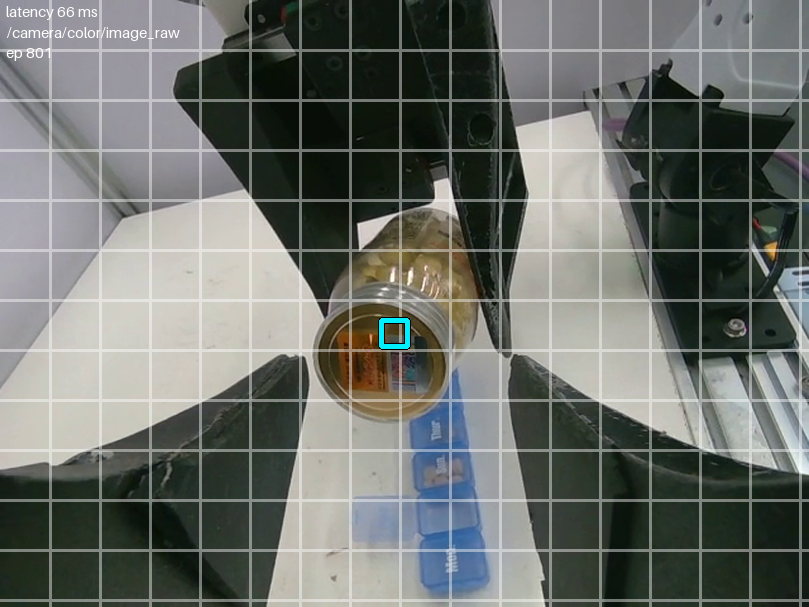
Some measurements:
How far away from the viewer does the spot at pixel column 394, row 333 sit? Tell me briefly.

Roughly 13.5 cm from the viewpoint.

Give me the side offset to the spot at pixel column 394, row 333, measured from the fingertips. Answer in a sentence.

It comes to 0.3 cm to the left.

